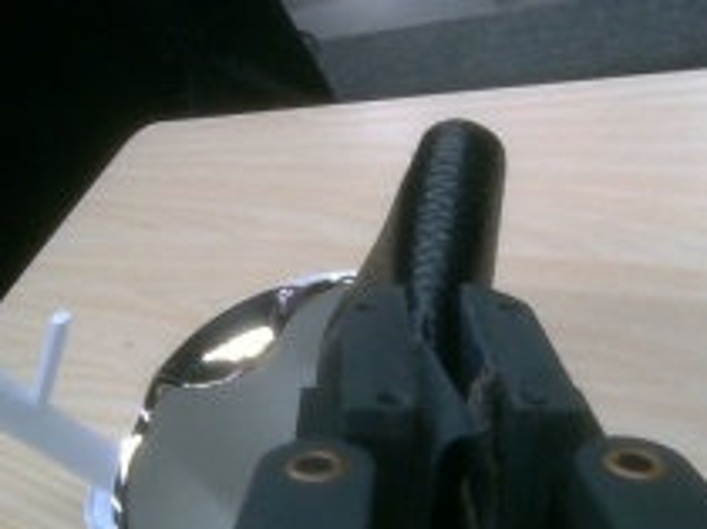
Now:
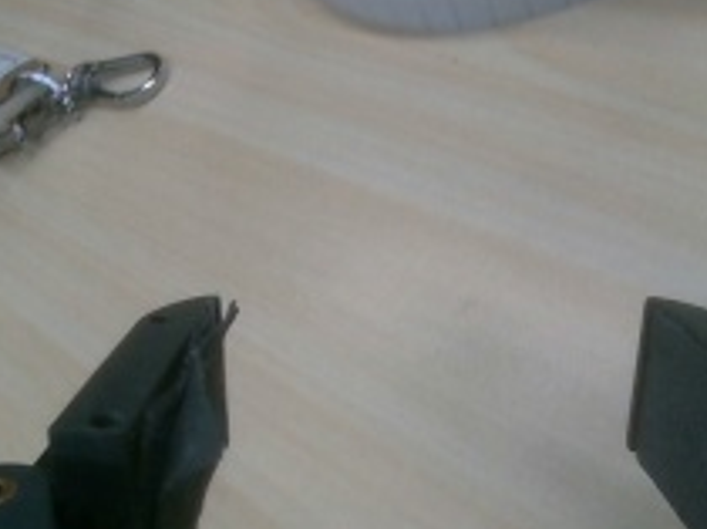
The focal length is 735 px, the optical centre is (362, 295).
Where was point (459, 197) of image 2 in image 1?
out of view
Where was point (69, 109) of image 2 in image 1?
out of view
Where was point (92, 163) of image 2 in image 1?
out of view
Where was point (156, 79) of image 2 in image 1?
out of view
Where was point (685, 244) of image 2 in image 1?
out of view
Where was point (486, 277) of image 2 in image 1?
out of view
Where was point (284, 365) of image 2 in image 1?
out of view
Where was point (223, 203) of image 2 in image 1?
out of view
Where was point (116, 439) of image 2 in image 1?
on the gripper
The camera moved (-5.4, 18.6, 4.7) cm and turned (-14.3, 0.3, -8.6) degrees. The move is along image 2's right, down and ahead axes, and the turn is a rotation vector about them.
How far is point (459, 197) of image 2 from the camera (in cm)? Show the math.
Same point in image 1: out of view, so can't triangulate
Depth by eye ≈ 18.6 cm
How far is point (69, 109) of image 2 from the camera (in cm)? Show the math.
Same point in image 1: out of view, so can't triangulate
Depth by eye ≈ 27.2 cm
